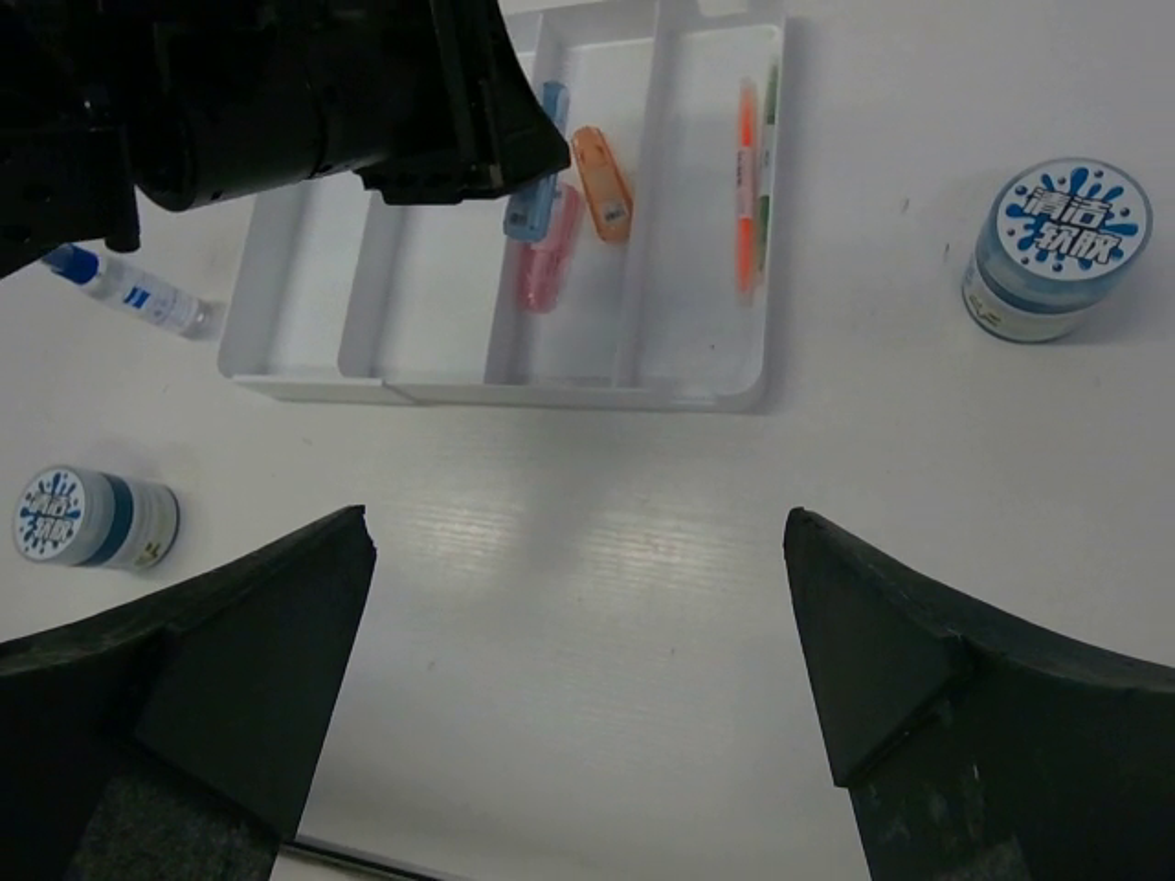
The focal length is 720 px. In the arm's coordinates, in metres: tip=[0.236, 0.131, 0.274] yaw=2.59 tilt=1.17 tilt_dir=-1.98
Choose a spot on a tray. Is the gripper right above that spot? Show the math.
Tray: pixel (496, 382)
Spot straight below the gripper: (749, 596)
Gap right in the picture ≈ -0.144 m
Gap up in the picture ≈ 0.130 m
Picture right, in the arm's axes = (cos(yaw), sin(yaw)) = (cos(2.59), sin(2.59)) = (-0.852, 0.524)
Picture up, in the arm's axes = (-sin(yaw), cos(yaw)) = (-0.524, -0.852)
Move = gap right × picture right + gap up × picture up = -0.144 × (-0.852, 0.524) + 0.130 × (-0.524, -0.852) = (0.055, -0.186) m
Target = tip + move = (0.236, 0.131) + (0.055, -0.186) = (0.291, -0.055) m
Distance to move = √(0.055² + (-0.186)²) = 0.194 m
Lined up (within 0.02 m)? 0.194 ≥ 0.02, so no
